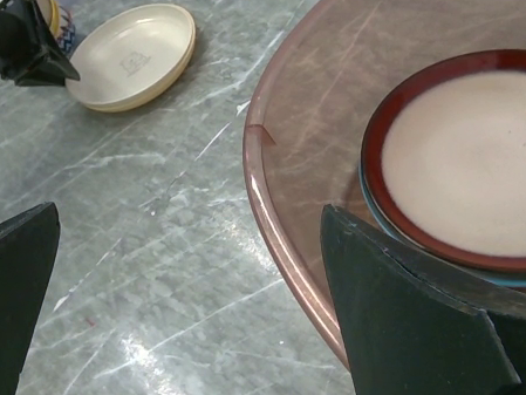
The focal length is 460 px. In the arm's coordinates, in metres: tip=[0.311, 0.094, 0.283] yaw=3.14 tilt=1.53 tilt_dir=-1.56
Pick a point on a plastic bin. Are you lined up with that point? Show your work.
Plastic bin: at (288, 174)
Going straight down, the gripper lands at: (344, 382)
Gap right in the image ≈ 0.005 m (measured parallel to the ground, though from here the point appears left of the landing spot)
Gap up in the image ≈ 0.108 m
Image right, in the arm's axes = (cos(yaw), sin(yaw)) = (cos(3.14), sin(3.14)) = (-1.000, 0.002)
Image up, in the arm's axes = (-sin(yaw), cos(yaw)) = (-0.002, -1.000)
Move = gap right * image right + gap up * image up = 0.005 * (-1.000, 0.002) + 0.108 * (-0.002, -1.000) = (-0.005, -0.108) m
New position = tip + move = (0.311, 0.094) + (-0.005, -0.108) = (0.306, -0.014) m
Length of the move = sqrt((-0.005)^2 + (-0.108)^2) = 0.108 m
Lined up (within 0.02 m)? 0.108 >= 0.02, so no
